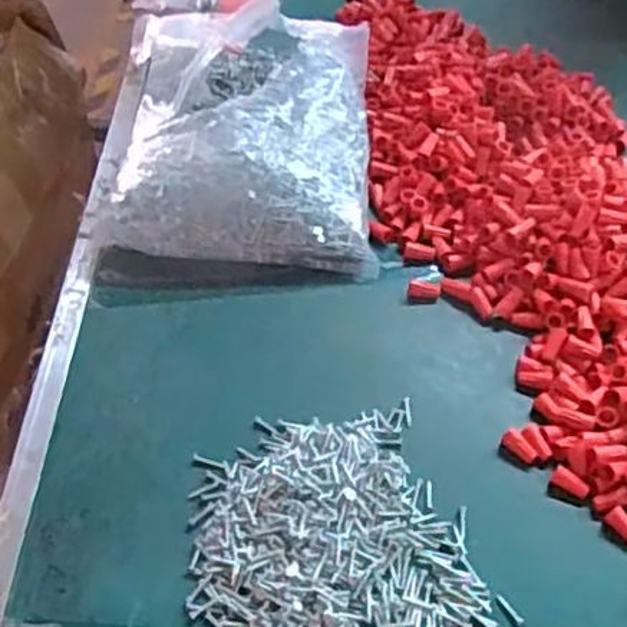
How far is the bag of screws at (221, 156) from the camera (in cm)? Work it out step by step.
Endpoints: (262, 0), (262, 265)
Actual size ≈ 21.6 cm
Apparent size = 265 − 0 = 265 px
Focal length ≈ 840 px
Depth = focal length × actual size ÷ apparent size = 840 × 21.6 ÷ 265 = 68.5 cm
